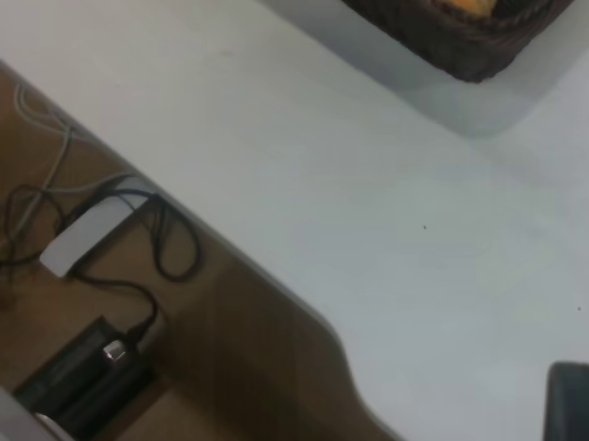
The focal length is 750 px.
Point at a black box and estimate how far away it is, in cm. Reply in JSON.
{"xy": [88, 378], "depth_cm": 116.4}
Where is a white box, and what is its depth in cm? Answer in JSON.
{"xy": [88, 235], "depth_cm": 133.5}
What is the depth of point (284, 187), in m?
0.470
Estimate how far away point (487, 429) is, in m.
0.411
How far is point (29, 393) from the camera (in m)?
1.139
